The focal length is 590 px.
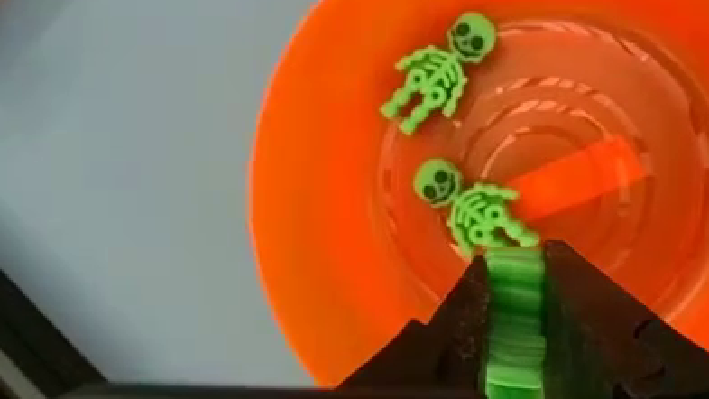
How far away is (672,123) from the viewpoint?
131 mm

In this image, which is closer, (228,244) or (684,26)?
(684,26)

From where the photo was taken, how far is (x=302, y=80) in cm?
12.4

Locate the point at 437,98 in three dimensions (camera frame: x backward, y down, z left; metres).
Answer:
(-0.143, -0.025, -0.021)

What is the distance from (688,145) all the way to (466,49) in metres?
0.06

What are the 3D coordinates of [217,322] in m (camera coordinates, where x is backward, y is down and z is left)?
(-0.186, 0.037, 0.041)

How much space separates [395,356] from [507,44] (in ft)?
0.33

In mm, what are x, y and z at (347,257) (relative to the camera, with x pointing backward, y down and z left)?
(-145, 14, 1)

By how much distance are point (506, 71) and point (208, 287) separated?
10.9 centimetres

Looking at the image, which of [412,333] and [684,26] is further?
[684,26]

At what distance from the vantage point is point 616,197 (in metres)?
0.14

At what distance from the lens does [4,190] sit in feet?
0.68

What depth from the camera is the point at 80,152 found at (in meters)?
0.20

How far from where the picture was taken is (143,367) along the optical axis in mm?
197

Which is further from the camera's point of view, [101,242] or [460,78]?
[101,242]

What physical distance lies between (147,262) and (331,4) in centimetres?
11.3

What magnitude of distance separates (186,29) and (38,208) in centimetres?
7.8

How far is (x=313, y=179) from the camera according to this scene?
137 millimetres

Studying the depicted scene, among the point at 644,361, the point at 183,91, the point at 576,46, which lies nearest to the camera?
the point at 644,361

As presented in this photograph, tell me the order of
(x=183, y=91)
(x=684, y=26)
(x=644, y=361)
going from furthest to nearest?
(x=183, y=91) > (x=684, y=26) > (x=644, y=361)

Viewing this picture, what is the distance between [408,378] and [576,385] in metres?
0.03

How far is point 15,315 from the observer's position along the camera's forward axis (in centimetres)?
20.1

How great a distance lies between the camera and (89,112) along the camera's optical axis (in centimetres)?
19.2
